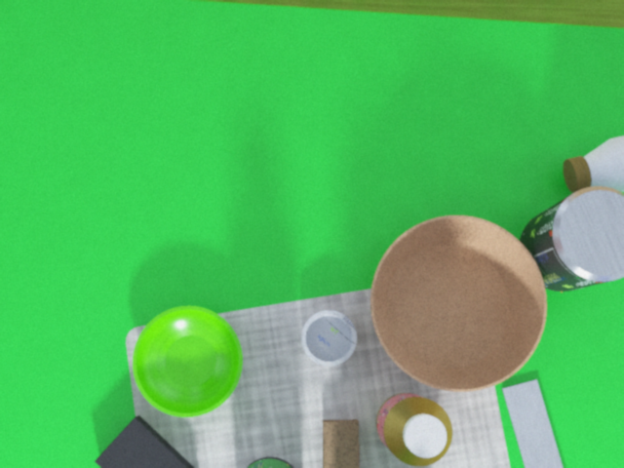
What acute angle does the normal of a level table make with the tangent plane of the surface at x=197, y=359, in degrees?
90°

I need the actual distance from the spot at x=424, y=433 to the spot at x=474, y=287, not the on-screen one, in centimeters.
17 cm

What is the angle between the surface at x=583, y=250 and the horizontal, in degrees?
0°

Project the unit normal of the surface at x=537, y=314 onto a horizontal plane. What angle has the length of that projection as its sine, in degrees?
81°

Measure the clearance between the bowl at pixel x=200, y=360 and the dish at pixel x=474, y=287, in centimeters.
11 cm

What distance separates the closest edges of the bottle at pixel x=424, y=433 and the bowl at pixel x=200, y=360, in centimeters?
12 cm

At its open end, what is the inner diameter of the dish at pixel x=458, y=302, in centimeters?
14 cm

